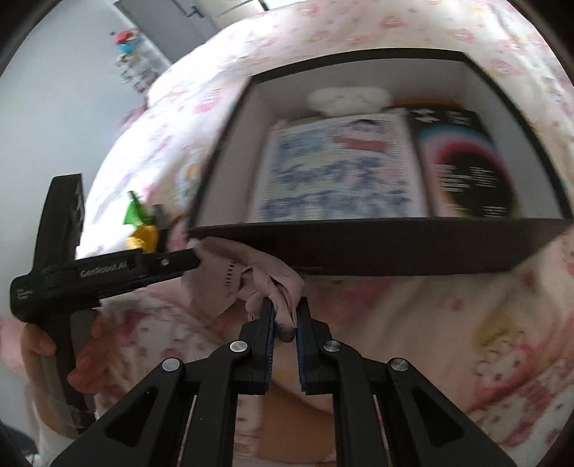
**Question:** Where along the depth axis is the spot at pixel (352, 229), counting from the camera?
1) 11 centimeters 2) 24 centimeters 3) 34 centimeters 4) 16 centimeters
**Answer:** 1

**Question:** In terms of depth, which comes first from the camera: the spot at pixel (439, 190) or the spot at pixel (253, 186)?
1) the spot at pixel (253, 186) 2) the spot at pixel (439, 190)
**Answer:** 2

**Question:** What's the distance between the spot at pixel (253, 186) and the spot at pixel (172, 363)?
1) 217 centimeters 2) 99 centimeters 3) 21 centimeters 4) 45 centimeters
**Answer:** 3

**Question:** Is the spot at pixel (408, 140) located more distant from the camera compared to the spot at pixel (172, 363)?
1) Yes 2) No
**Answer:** 1

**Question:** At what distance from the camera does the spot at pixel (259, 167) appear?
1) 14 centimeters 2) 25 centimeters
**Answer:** 2

